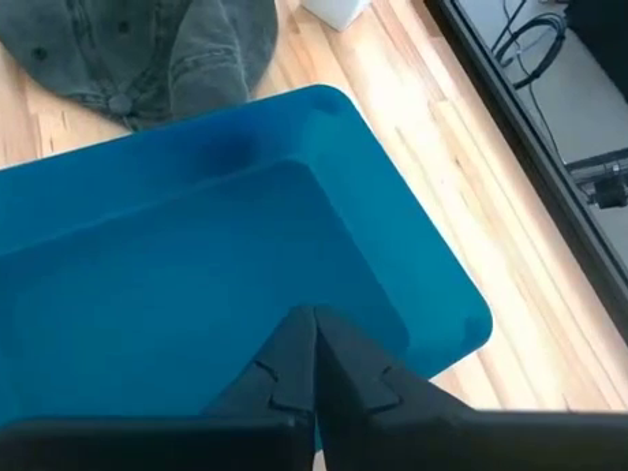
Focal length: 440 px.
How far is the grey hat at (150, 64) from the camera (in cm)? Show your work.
Real span: about 18.0 cm
Opposite edges: (19, 64), (266, 64)
Span in the image = 266 - 19 = 247 px
Depth = focal length * real span / span in the image = 440 * 18.0 / 247 = 32.1 cm
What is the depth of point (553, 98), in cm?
179.0
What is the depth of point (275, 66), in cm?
37.3
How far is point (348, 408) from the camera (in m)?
0.070
